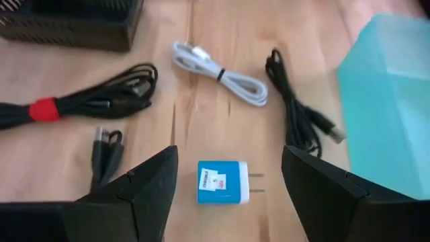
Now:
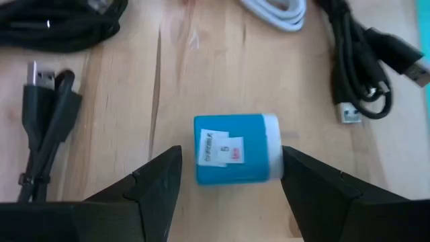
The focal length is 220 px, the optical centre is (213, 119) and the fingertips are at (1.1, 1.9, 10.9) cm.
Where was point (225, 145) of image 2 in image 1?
[215, 178]
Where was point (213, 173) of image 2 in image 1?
[207, 195]
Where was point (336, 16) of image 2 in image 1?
[286, 98]
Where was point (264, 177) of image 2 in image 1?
[238, 199]
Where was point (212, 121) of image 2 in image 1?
[208, 164]
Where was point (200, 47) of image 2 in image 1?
[200, 115]
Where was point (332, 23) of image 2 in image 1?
[285, 102]
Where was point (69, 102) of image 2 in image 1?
[118, 151]
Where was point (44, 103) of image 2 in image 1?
[103, 152]
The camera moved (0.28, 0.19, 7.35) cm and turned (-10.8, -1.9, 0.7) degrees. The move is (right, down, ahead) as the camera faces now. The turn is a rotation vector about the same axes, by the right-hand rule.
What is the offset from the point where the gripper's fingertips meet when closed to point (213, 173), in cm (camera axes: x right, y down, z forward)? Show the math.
Match in image 1: (207, 195)
Lens distortion: small
Corrected for the turn = (207, 195) rotated by (10.8, 1.9, -0.7) degrees = (215, 151)
Disparity in y = 151 - 173 = -22 px
Pixels from centre = 151 - 119 = 32 px
Depth = (focal length × move down - pixels from centre × move ahead) / disparity = (220 × 0.19 - 32 × 7.35) / (-22) = (41.8 - 235.2) / (-22) = -193.4 / (-22) = 8.8 cm
Right of the camera = (x - centre x) × depth / focal length = (213 - 213) × 8.8 / 220 = 0.0 cm
Down from the camera = (y - centre y) × depth / focal length = (173 - 119) × 8.8 / 220 = 2.2 cm
Offset = (right, down, depth) - fingertips = (0.0, 2.2, 8.8) - (1.1, 1.9, 10.9) = (-1.1, 0.3, -2.1) cm
Between the fingers? yes
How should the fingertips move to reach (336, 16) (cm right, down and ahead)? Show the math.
Match in image 1: (286, 98)
Lens distortion: small
Corrected for the turn = (286, 98) rotated by (10.8, 1.9, -0.7) degrees = (297, 53)
Disparity in x = 297 - 336 = -39 px
Pixels from centre = 297 - 213 = 84 px
Depth = (focal length × move right - pixels from centre × move ahead) / disparity = (220 × 0.28 - 84 × 7.35) / (-39) = (61.6 - 617.4) / (-39) = -555.8 / (-39) = 14.3 cm
Right of the camera ≈ 8.1 cm
Down from the camera ≈ -6.8 cm
Offset = (right, down, depth) - fingertips = (8.1, -6.8, 14.3) - (1.1, 1.9, 10.9) = (7.0, -8.7, 3.4) cm
Between the fingers? no
